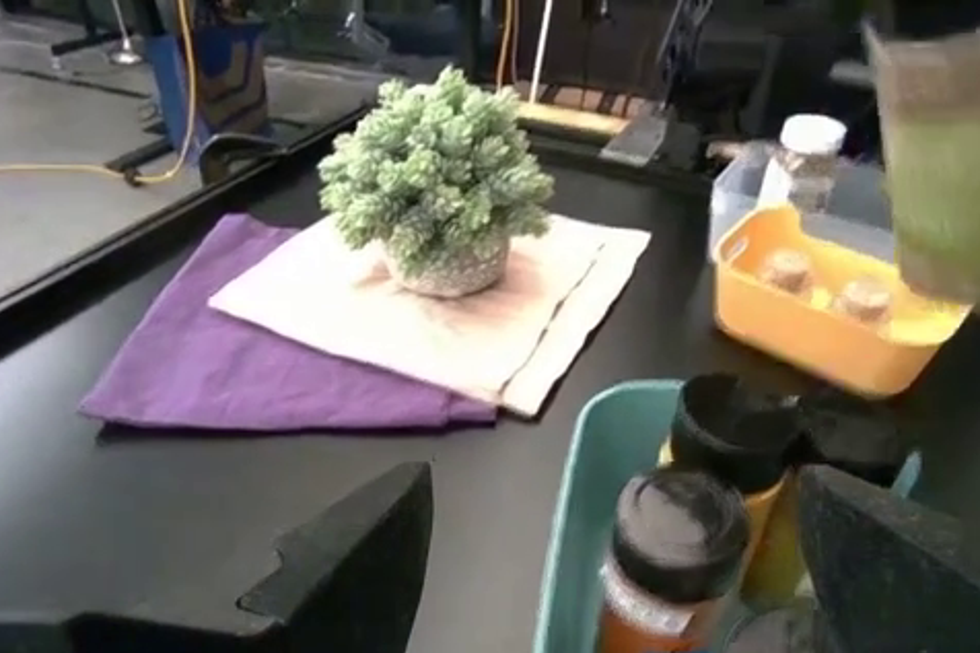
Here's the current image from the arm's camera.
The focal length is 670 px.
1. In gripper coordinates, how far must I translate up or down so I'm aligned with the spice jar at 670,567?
0.069 m down
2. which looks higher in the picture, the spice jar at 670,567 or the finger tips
The finger tips
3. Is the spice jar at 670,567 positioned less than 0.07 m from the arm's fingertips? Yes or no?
No
